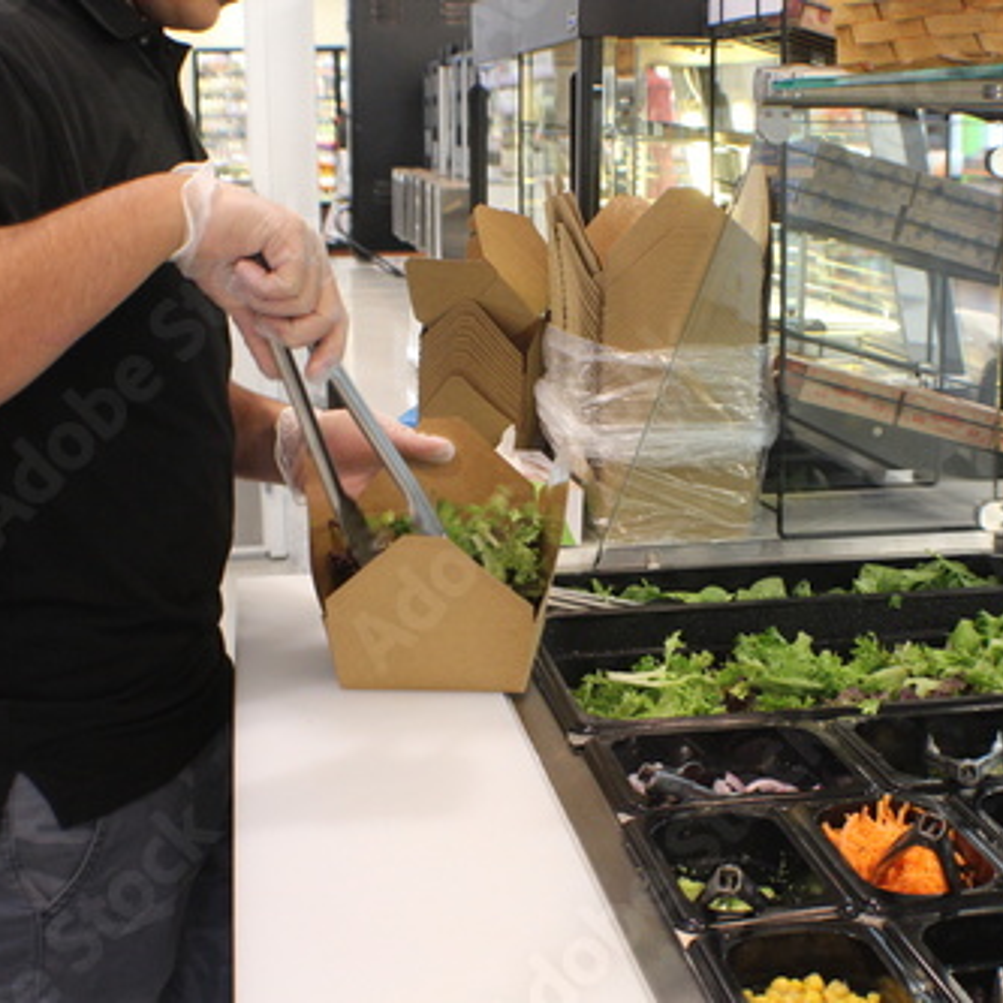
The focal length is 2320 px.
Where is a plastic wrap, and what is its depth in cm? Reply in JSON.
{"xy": [661, 435], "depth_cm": 207.1}
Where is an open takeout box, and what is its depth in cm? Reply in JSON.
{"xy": [432, 585], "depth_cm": 164.0}
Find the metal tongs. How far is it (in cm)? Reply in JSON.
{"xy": [329, 471], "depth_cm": 168.6}
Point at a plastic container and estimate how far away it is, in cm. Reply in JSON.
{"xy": [838, 637], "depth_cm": 186.0}
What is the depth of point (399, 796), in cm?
152.7
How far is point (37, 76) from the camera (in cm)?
145.8
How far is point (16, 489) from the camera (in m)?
1.49
